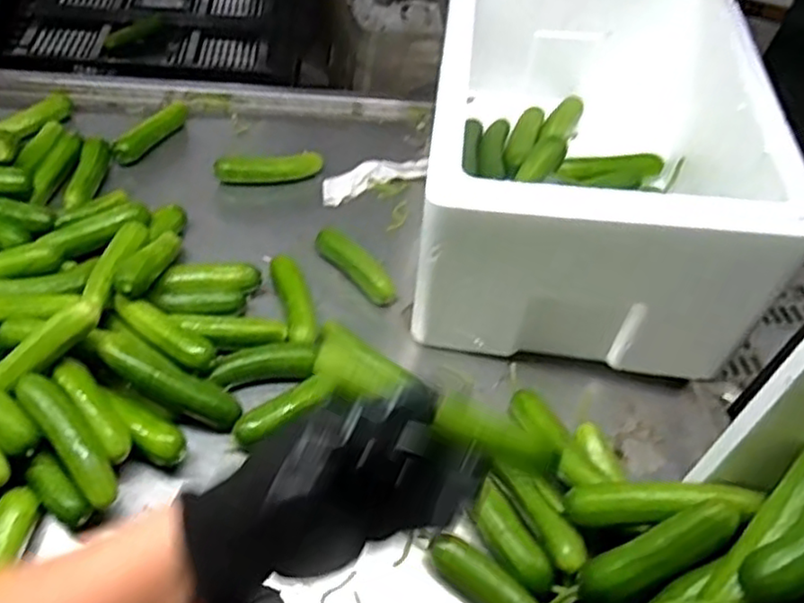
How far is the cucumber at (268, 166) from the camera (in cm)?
82.8
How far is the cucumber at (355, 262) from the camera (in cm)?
72.5
